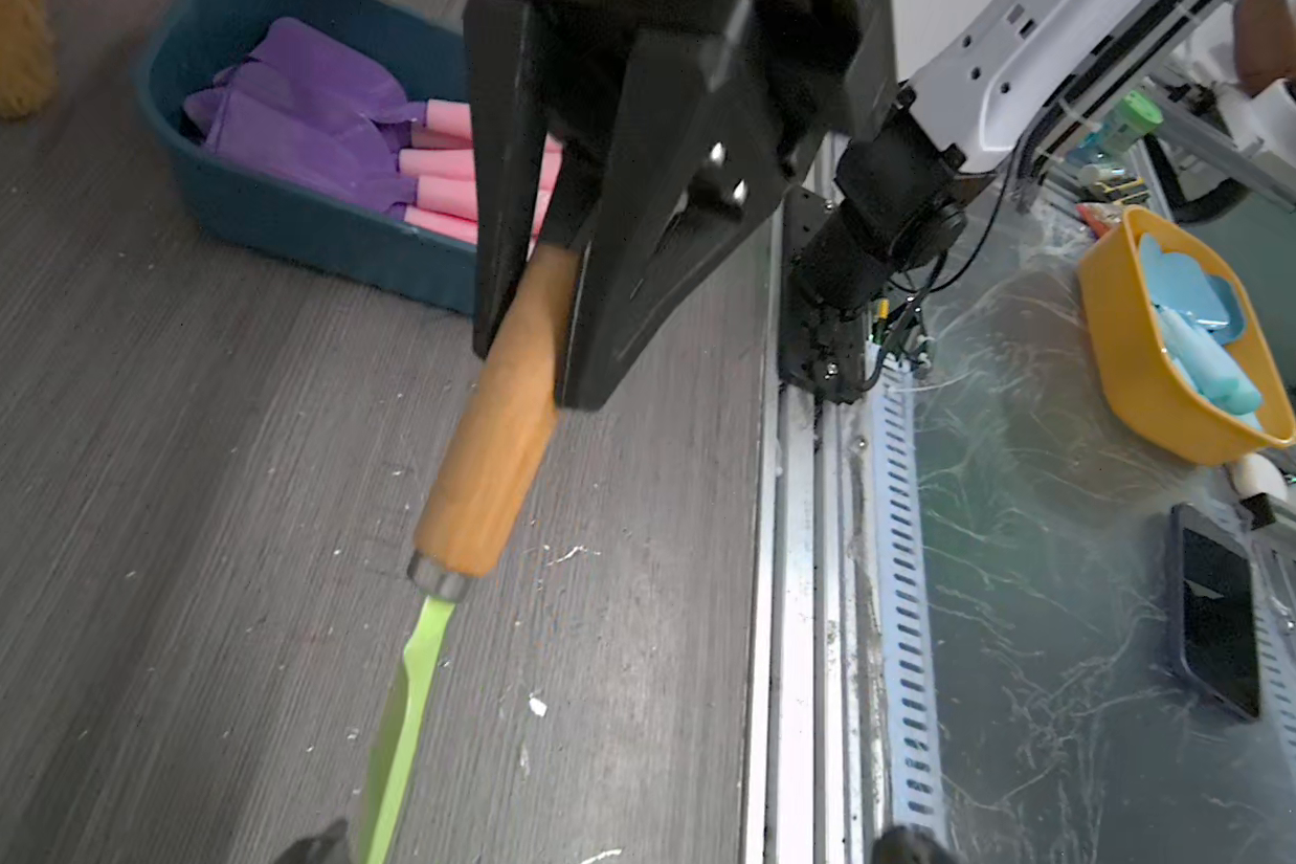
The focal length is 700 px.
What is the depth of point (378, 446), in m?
0.362
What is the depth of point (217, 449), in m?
0.332
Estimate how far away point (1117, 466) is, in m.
0.596
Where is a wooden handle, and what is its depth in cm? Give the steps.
Location: (507, 423)
Edge pixels: (446, 569), (577, 255)
Span in pixels = √((577 - 446)² + (569 - 255)²) = 340 px
True span ≈ 7.5 cm
Distance from the camera = focal length · true span / span in pixels = 700 · 7.5 / 340 = 15.4 cm
